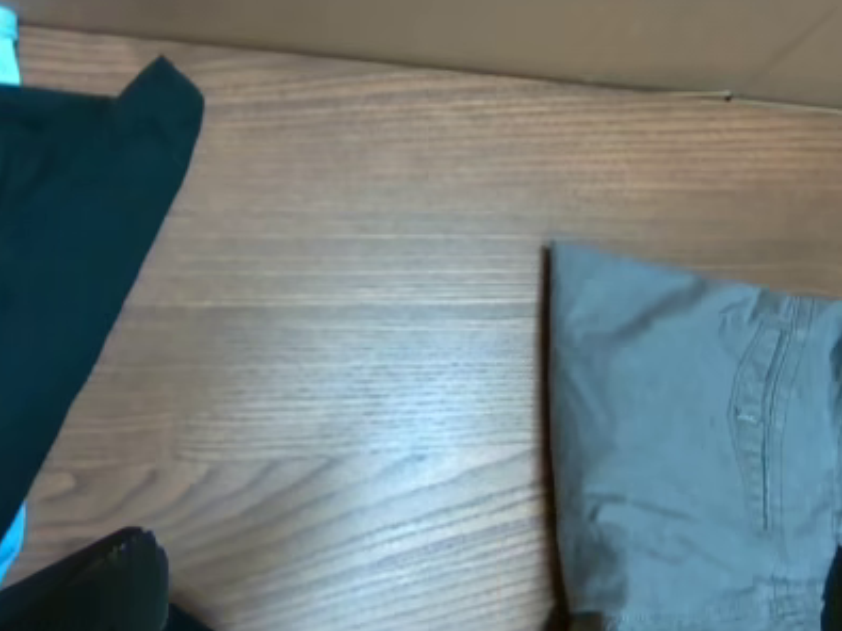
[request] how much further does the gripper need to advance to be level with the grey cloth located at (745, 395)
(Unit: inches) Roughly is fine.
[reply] About 13 inches
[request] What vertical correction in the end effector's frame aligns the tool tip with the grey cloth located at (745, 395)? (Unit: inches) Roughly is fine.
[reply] 7 inches down
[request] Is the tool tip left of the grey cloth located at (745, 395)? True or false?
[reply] True
